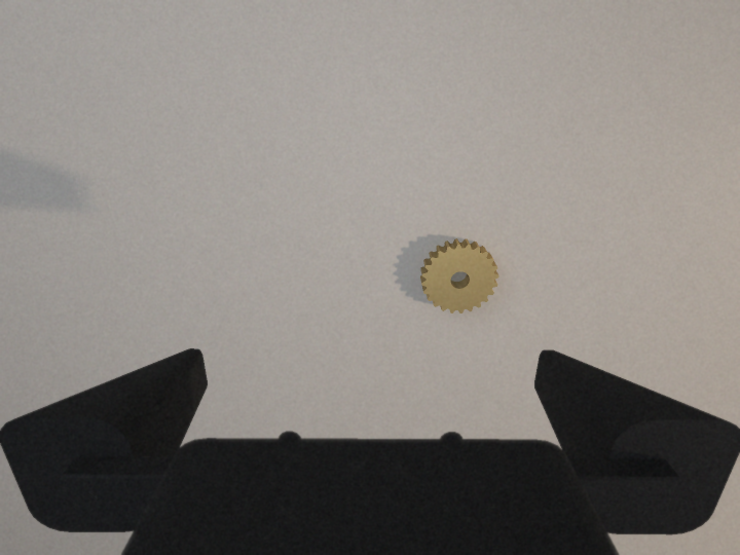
Prompt: Tell me which of point [327, 426] and the gear at [454, 263] sits nearer to the lens.
Response: The gear at [454, 263]

Prompt: Estimate the camera's range to point [35, 209].
Response: 23.2 cm

Prompt: At what distance from the camera does point [680, 209] appear?
Response: 22.6 cm

Prompt: Which lies at a shorter distance from the camera: point [507, 244] or point [344, 427]?
Response: Point [507, 244]

Prompt: Estimate the distance from the camera to point [170, 321].
Response: 26.0 cm

